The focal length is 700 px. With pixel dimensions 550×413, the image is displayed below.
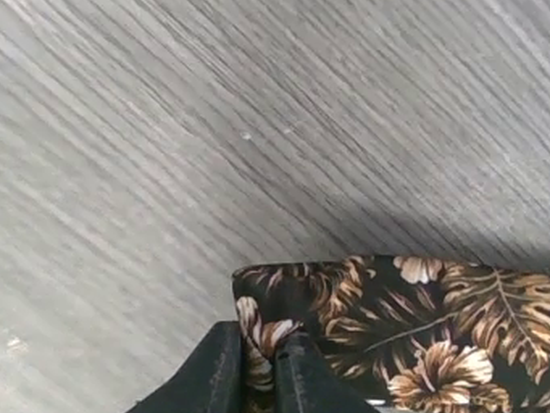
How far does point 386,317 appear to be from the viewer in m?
0.15

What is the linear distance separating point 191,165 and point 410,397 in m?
0.07

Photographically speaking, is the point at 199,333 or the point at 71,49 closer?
the point at 71,49

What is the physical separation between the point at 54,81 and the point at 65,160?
18 mm

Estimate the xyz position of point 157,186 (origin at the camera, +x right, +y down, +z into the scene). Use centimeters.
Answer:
(-2.8, -0.5, 16.6)

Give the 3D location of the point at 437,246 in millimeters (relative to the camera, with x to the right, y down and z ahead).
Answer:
(39, 10, 168)

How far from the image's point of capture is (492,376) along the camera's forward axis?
0.15 m

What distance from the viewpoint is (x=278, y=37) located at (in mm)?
154

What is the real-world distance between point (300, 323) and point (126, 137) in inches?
2.33

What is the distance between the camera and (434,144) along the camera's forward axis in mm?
160

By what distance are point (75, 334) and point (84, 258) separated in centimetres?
2.2

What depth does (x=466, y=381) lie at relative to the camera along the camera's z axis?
0.15 metres

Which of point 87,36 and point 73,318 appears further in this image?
point 73,318

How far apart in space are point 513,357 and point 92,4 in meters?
0.12

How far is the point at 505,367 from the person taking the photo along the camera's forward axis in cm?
15.4

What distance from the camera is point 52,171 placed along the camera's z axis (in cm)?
16.6

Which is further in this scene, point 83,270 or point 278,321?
point 83,270

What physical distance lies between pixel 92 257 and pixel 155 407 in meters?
0.09

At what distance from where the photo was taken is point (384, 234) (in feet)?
0.55

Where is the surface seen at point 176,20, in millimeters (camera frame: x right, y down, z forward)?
(-21, -40, 153)

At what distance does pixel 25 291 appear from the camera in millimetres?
177
